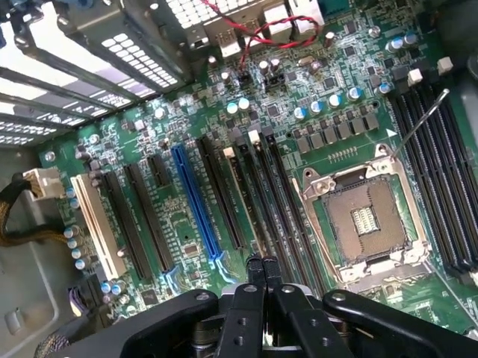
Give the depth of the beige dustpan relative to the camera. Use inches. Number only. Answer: not in frame
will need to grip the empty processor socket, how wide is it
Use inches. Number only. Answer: 1.9
